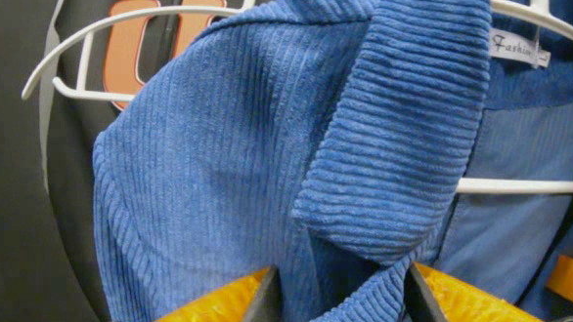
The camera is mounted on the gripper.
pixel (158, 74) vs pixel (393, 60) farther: pixel (158, 74)
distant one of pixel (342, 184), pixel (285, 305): pixel (285, 305)
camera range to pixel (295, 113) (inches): 3.9
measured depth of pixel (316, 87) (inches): 3.8
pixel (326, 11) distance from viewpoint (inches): 3.6
